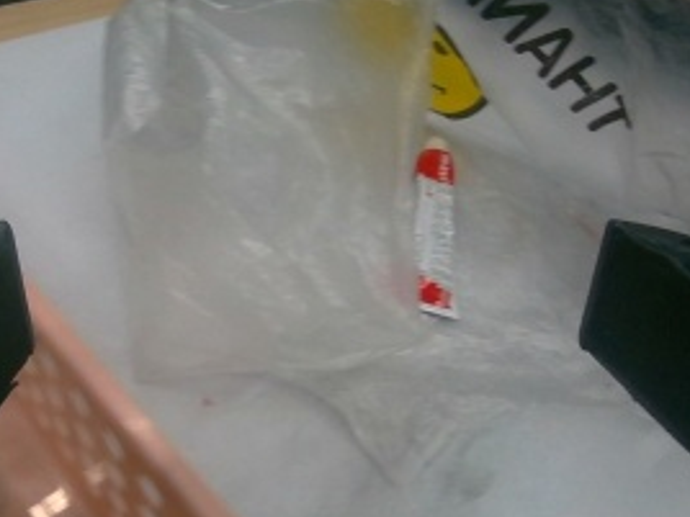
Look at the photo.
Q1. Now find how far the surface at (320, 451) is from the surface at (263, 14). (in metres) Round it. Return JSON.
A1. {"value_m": 0.17}

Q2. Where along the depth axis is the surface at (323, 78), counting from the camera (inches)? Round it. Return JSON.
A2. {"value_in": 9}

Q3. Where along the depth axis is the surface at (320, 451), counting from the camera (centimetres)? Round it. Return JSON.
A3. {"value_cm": 21}

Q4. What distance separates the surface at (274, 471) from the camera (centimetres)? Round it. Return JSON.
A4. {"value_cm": 20}

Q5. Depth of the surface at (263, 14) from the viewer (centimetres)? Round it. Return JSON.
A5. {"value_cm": 22}

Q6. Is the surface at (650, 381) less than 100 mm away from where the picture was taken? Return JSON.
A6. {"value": true}

